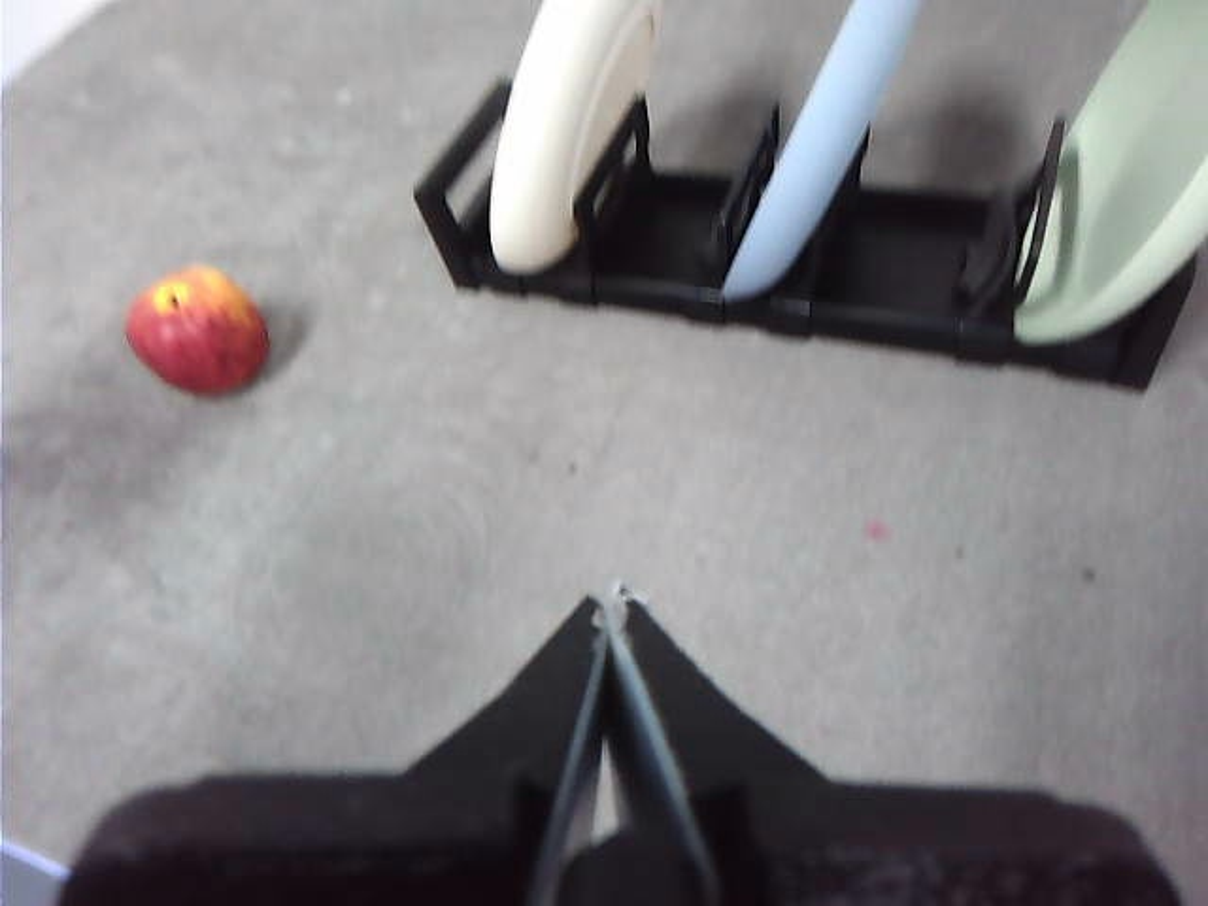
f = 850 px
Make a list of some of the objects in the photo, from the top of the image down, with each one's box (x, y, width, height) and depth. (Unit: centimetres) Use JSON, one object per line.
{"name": "white plate", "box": [489, 0, 170, 274], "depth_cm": 39.6}
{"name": "white plate", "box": [723, 0, 198, 298], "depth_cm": 34.8}
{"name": "green plate", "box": [1015, 0, 193, 344], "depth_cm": 38.7}
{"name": "black dish rack", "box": [415, 81, 780, 308], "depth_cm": 48.1}
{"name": "red apple", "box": [126, 266, 144, 128], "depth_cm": 49.4}

